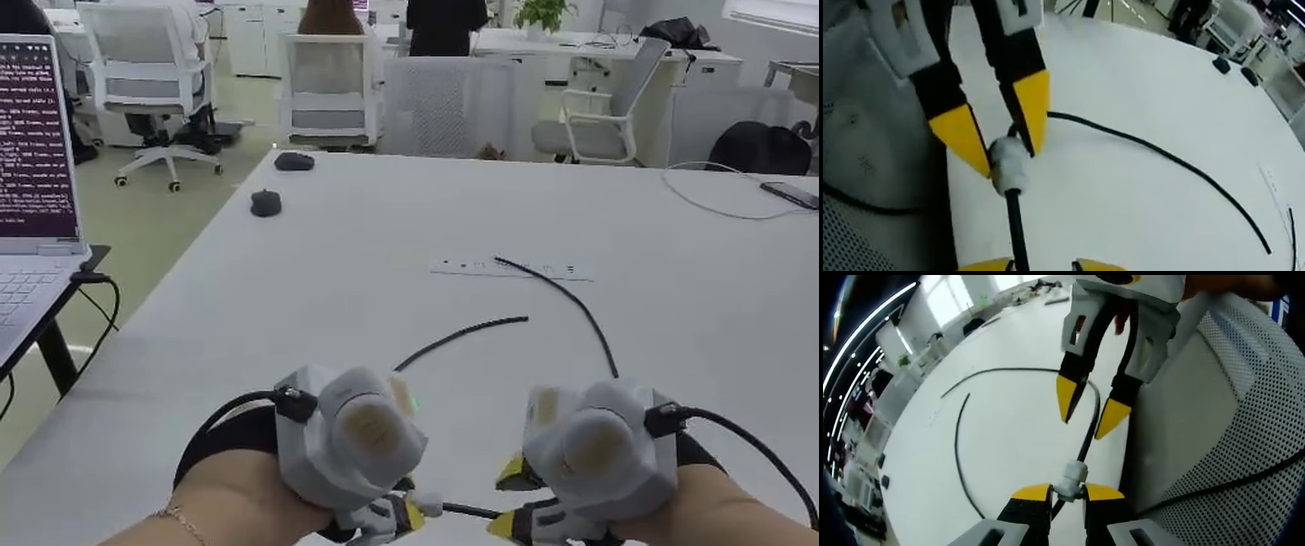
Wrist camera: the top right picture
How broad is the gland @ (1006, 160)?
~0.019 m.
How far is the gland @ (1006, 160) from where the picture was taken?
~0.129 m.
